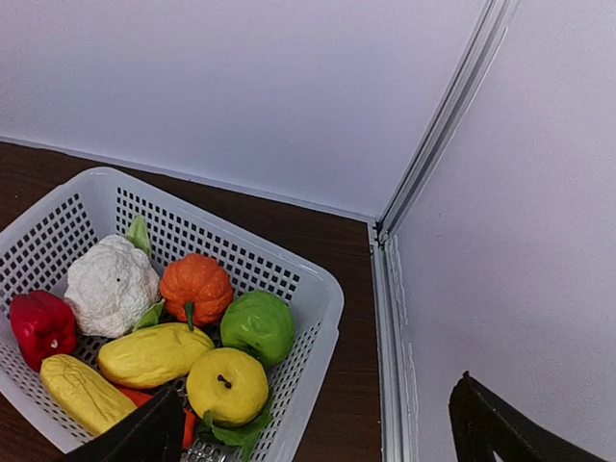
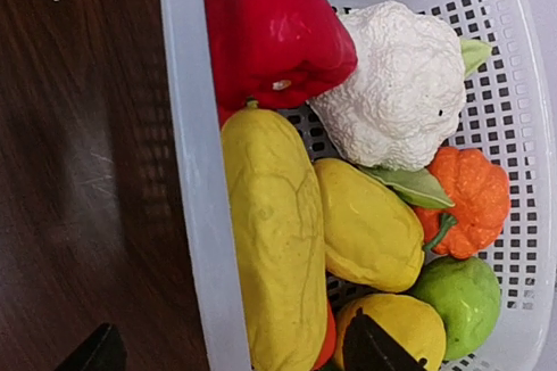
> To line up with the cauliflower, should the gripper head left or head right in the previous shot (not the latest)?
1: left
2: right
1
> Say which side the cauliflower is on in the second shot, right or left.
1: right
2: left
1
